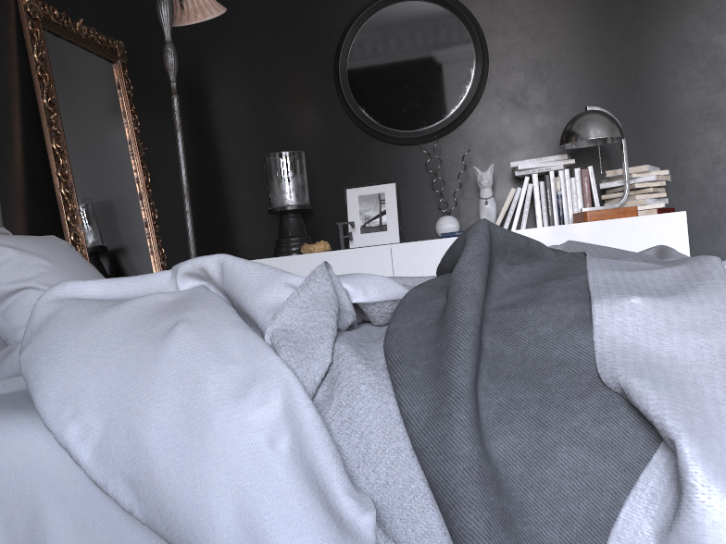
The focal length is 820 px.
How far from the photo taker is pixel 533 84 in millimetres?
4864

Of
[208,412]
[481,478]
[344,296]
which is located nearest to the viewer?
[481,478]

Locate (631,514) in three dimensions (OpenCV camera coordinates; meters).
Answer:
(0.30, 0.27, 0.92)

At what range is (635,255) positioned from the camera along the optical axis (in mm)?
2142

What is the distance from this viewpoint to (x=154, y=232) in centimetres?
457

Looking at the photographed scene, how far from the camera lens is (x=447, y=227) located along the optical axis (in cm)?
459

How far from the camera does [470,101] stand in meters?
4.87

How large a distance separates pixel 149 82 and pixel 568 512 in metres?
4.67

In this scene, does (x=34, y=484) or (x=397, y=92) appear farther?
(x=397, y=92)

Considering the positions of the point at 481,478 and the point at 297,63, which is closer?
the point at 481,478

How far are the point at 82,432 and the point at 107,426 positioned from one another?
1.7 inches

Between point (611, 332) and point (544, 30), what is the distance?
4099 millimetres

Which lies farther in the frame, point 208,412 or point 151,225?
point 151,225

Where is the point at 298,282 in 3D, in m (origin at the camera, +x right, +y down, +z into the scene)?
(-0.11, 0.02, 1.43)

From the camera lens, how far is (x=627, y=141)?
15.7ft

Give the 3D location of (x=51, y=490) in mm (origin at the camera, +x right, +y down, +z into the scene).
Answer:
(-480, 337, 1235)

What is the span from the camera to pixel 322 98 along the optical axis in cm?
509

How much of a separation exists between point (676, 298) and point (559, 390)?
223 millimetres

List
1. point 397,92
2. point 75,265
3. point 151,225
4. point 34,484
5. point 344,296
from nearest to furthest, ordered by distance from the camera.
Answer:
1. point 34,484
2. point 344,296
3. point 75,265
4. point 151,225
5. point 397,92

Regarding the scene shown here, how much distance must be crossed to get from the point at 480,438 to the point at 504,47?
13.9 ft

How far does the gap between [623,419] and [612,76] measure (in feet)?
13.6

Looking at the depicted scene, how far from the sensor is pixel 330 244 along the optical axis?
16.7 ft

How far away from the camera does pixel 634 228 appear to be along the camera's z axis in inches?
163
